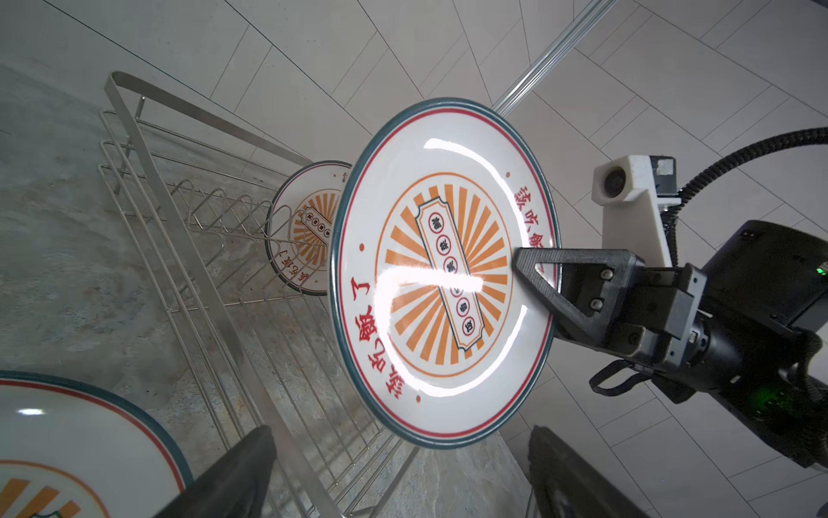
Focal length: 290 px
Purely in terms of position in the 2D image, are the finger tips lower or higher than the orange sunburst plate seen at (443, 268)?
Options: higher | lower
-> lower
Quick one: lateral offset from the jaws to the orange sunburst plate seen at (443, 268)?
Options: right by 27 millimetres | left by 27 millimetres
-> right by 27 millimetres
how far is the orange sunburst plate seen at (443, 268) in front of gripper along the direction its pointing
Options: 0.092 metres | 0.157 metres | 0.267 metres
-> 0.092 metres
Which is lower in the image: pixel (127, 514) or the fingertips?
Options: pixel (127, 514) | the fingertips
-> pixel (127, 514)
